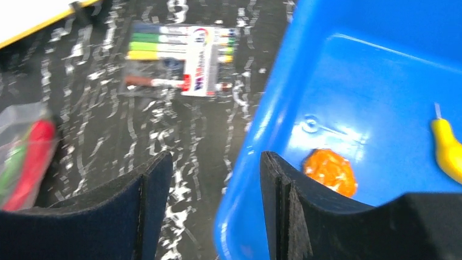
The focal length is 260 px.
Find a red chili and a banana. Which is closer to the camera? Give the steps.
Red chili: pixel (42, 132), depth: about 35.2 cm
Banana: pixel (461, 163), depth: about 27.4 cm
Comparison: 27.4 < 35.2
Closer: banana
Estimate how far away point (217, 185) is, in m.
0.34
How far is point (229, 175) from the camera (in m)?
0.33
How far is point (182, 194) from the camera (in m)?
0.34
